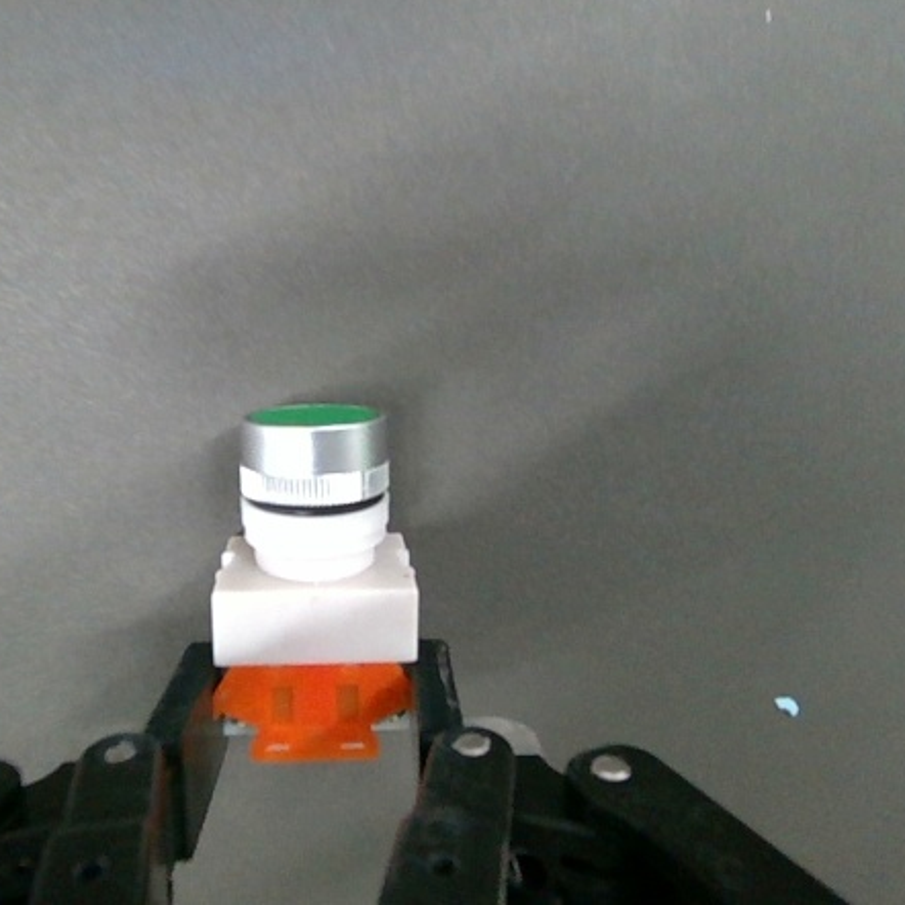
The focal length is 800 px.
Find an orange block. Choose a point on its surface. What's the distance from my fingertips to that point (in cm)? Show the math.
Where the fingertips would meet: pixel (318, 722), depth: about 16.4 cm
Orange block: pixel (310, 711), depth: about 14.7 cm
Ahead = object depth - fingertip depth = 14.7 - 16.4 = -1.7 cm
Right of the fingertips: about 0.0 cm
Down from the fingertips: about -0.9 cm
Straight-line distance = sqrt(ahead^2 + right^2 + down^2) = sqrt((-1.7)^2 + 0.0^2 + (-0.9)^2) = 1.9 cm
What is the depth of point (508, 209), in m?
0.161
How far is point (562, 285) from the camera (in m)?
0.165
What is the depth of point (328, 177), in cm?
15.7
